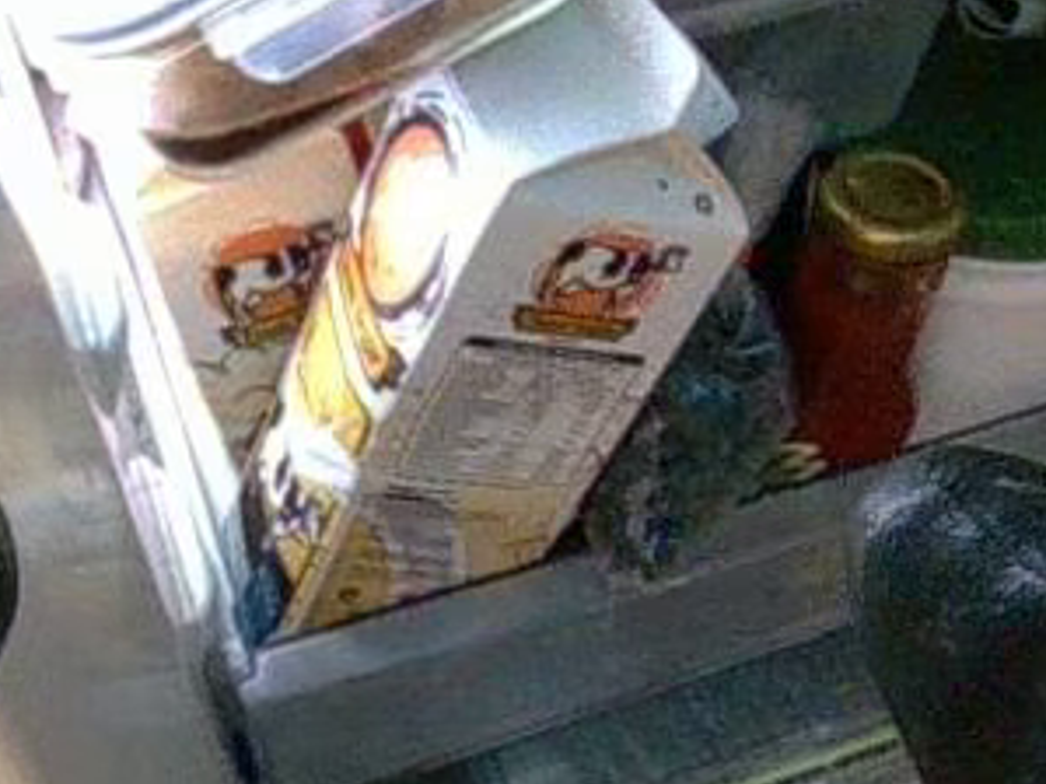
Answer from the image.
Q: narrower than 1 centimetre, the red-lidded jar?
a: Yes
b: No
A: b: No
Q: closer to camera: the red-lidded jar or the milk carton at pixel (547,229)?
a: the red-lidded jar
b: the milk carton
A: b: the milk carton
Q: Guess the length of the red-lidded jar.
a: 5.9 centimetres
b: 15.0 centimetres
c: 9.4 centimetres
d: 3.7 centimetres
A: c: 9.4 centimetres
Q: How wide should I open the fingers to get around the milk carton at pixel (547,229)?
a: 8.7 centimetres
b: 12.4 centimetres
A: a: 8.7 centimetres
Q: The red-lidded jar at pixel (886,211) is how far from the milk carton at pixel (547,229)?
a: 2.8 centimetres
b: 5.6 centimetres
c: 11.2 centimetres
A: c: 11.2 centimetres
